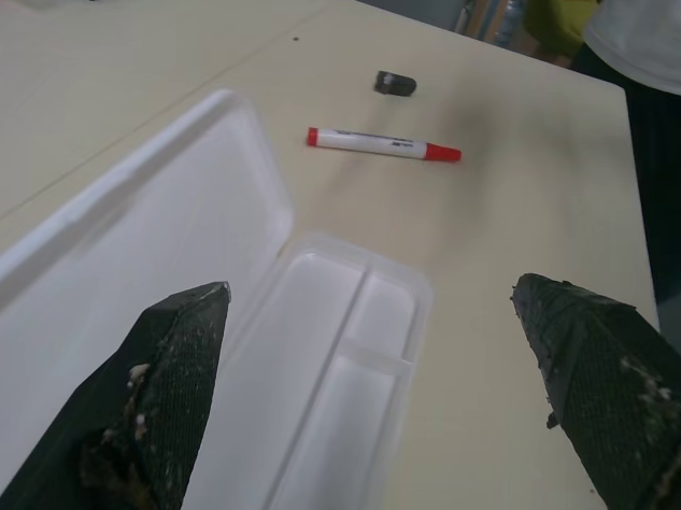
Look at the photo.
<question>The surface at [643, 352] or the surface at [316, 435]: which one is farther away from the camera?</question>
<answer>The surface at [316, 435]</answer>
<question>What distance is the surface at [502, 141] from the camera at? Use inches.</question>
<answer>15.5 inches</answer>
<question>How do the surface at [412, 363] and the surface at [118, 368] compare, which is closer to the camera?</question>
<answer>The surface at [118, 368]</answer>
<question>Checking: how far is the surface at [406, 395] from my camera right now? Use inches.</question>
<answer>8.4 inches</answer>
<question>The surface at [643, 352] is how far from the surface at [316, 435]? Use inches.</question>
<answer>6.0 inches</answer>
